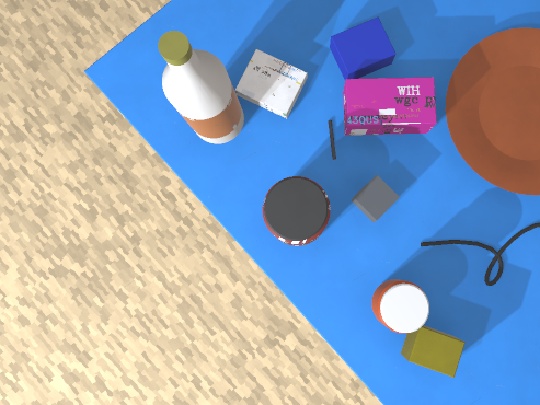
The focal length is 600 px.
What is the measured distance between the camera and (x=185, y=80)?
650mm

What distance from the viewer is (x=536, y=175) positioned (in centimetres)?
84.1

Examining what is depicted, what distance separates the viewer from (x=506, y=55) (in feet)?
2.83

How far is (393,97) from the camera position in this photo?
80.9cm

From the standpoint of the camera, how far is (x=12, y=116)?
155.0 centimetres

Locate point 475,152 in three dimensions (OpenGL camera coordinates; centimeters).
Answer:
(30.1, 7.3, -84.7)

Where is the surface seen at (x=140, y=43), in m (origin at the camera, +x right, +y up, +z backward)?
(-0.191, 0.237, -0.906)

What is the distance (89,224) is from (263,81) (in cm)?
80.9

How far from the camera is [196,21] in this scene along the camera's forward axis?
2.969 feet

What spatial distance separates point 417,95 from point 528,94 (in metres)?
0.19

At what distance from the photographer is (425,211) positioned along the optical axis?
0.86m

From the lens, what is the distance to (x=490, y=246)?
84.1 centimetres

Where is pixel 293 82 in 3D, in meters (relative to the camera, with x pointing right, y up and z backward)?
(0.033, 0.173, -0.860)

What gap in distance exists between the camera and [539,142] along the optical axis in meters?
0.85

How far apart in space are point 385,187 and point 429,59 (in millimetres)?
221
